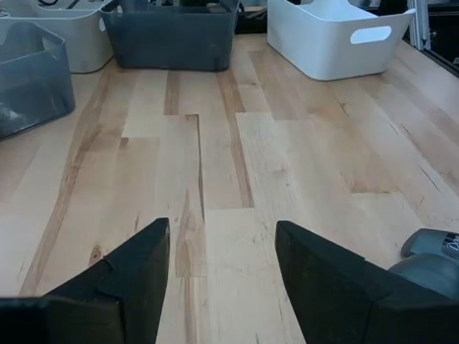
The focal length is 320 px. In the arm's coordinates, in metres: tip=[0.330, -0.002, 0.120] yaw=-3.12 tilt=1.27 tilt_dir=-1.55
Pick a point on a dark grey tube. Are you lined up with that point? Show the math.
Dark grey tube: at (454, 269)
Going straight down, the gripper lands: below the picture
Error right in the picture: about 0.138 m
Error up in the picture: about 0.036 m
Picture right, in the arm's axes = (cos(yaw), sin(yaw)) = (cos(-3.12), sin(-3.12)) = (-1.000, -0.022)
Picture up, in the arm's axes = (-sin(yaw), cos(yaw)) = (0.022, -1.000)
Move = error right * picture right + error up * picture up = 0.138 * (-1.000, -0.022) + 0.036 * (0.022, -1.000) = (-0.137, -0.039) m
New position = tip + move = (0.330, -0.002) + (-0.137, -0.039) = (0.193, -0.041) m
Length of the move = sqrt((-0.137)^2 + (-0.039)^2) = 0.142 m
Lined up (within 0.02 m)? 0.142 >= 0.02, so no
